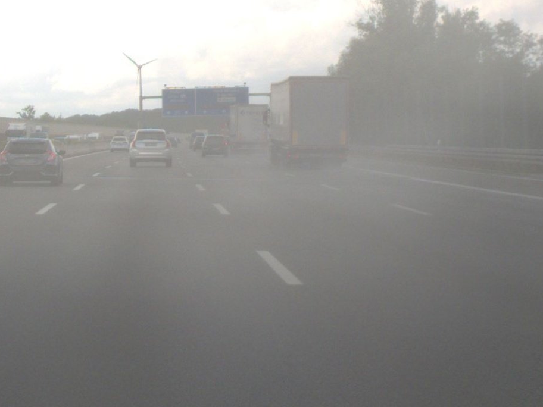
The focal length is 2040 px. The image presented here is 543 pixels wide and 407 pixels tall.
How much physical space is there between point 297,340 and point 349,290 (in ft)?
16.0

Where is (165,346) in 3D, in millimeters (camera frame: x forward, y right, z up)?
(14484, -750, -1009)

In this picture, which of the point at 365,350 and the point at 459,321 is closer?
the point at 365,350

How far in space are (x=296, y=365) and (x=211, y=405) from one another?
1965 millimetres

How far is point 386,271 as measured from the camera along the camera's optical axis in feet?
73.5

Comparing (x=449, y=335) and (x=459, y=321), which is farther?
(x=459, y=321)

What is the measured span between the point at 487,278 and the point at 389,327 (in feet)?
18.5

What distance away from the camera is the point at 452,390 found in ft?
39.6

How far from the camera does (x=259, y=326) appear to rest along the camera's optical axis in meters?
15.8

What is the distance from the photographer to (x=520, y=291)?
63.7 ft

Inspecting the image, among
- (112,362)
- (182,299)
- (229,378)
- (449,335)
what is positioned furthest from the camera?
(182,299)

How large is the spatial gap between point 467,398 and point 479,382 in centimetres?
71

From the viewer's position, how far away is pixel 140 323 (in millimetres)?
16207

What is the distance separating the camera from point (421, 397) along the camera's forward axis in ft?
39.2

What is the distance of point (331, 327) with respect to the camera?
623 inches

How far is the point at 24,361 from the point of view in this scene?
13.4 metres

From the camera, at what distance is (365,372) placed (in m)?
13.0

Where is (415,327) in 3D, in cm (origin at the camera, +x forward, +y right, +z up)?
(1607, 113, -96)

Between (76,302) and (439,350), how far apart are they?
15.4 feet

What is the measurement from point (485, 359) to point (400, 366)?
2.40 ft

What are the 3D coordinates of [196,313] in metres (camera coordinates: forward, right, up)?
(17.08, -0.62, -0.91)

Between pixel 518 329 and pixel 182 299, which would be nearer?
pixel 518 329

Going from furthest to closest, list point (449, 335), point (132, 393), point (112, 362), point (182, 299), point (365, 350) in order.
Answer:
point (182, 299), point (449, 335), point (365, 350), point (112, 362), point (132, 393)
